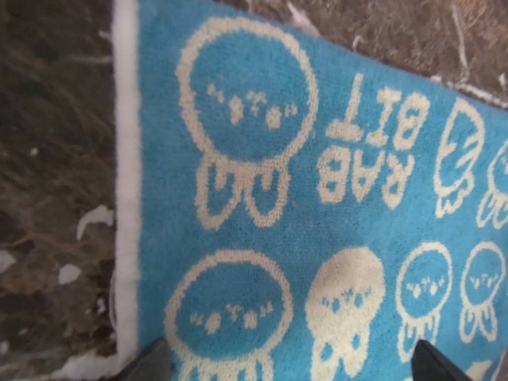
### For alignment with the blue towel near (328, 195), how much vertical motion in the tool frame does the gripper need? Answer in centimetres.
4.1 cm up.

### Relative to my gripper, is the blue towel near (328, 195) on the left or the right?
Right.

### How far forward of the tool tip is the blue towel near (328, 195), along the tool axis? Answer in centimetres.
4.7 cm.

